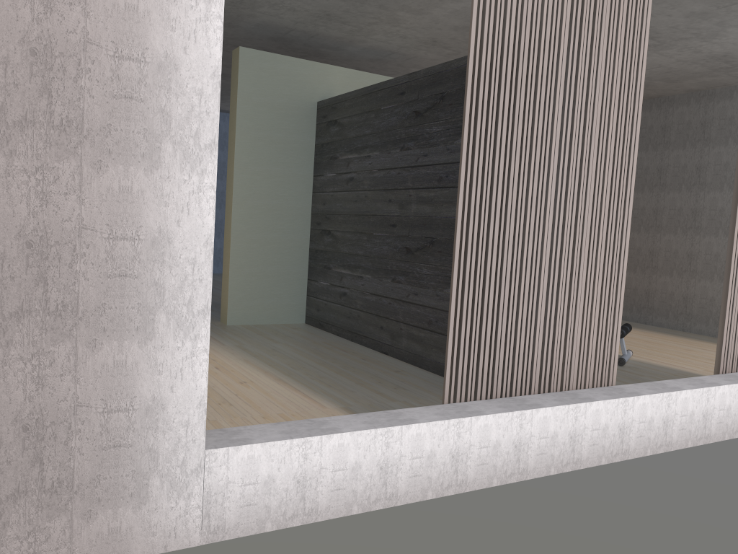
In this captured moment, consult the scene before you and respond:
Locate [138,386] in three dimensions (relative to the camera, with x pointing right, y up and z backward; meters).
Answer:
(-0.68, -0.32, -1.88)

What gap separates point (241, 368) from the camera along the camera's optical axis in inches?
166

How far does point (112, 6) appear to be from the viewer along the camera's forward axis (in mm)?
1743

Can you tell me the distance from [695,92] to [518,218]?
18.9 feet

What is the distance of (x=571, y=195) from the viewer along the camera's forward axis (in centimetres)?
300

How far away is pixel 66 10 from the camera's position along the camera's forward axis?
5.54 ft

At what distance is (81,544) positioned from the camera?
1844 mm

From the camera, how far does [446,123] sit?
4368 millimetres

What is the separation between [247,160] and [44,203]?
4.23m

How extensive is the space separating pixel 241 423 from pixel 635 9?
2785 mm

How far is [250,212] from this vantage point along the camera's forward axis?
5901mm

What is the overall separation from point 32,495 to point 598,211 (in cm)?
262

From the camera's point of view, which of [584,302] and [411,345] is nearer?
[584,302]

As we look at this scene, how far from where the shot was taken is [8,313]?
1.69 m

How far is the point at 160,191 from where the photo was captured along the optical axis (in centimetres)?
186

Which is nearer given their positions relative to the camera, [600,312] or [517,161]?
[517,161]

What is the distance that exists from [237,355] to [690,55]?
4.93 m

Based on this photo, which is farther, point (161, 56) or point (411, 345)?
point (411, 345)

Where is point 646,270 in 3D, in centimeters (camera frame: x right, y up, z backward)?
(342, 8, -787)

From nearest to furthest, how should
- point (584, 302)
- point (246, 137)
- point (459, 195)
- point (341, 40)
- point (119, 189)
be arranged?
point (119, 189)
point (459, 195)
point (584, 302)
point (246, 137)
point (341, 40)

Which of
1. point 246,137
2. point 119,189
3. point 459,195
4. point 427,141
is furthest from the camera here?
point 246,137

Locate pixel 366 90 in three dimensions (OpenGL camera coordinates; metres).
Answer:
(-0.02, 1.55, -5.32)

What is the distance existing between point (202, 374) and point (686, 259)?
22.6ft
